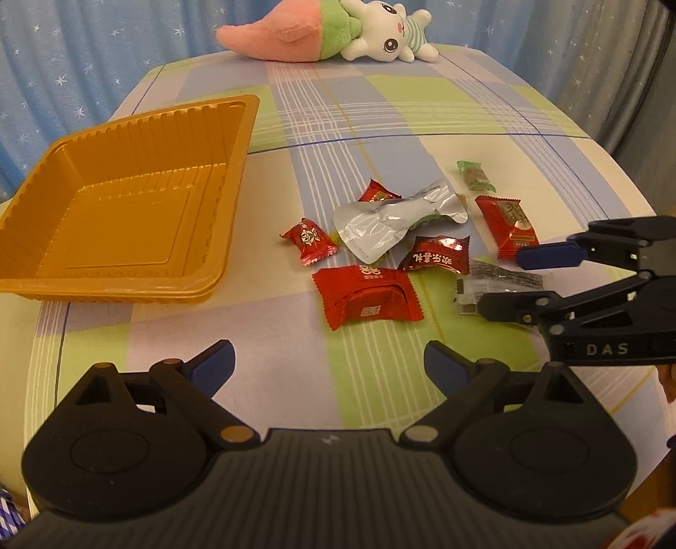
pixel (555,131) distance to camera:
37 cm.
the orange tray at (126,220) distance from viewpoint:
26 cm.
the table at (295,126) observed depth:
34 cm.
